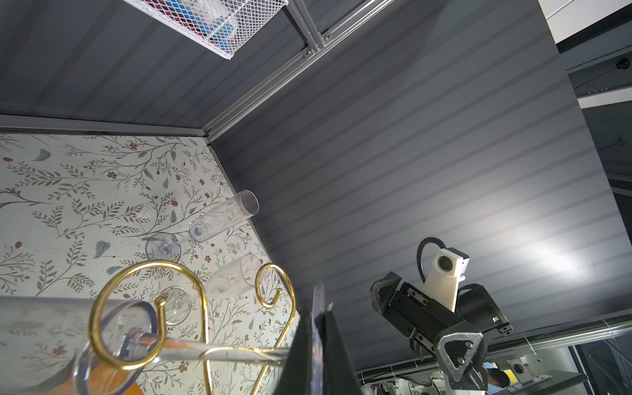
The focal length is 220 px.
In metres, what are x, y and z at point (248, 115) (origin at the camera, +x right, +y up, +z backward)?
(-0.232, 0.264, -0.753)

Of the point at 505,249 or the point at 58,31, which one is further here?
the point at 505,249

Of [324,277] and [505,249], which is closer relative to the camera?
[505,249]

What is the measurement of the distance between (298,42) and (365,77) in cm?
20.5

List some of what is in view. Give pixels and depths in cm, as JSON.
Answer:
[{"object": "gold scroll", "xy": [95, 324], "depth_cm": 8.6}]

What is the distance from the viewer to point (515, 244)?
2.067 feet

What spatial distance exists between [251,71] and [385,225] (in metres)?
0.581

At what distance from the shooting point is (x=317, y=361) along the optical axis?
76 mm

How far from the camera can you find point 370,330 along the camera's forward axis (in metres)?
0.805

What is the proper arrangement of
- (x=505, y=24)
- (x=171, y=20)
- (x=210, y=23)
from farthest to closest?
(x=505, y=24) > (x=210, y=23) > (x=171, y=20)

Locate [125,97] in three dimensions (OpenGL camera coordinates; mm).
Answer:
(-400, 196, -463)

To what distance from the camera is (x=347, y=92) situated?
2.164 ft

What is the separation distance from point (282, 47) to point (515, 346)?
1.055 meters

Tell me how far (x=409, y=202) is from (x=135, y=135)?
2.439 feet

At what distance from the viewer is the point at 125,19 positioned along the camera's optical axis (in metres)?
0.325

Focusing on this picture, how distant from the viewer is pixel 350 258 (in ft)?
2.509

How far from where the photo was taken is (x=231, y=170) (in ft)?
2.672

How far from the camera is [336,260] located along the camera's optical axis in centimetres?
78.0
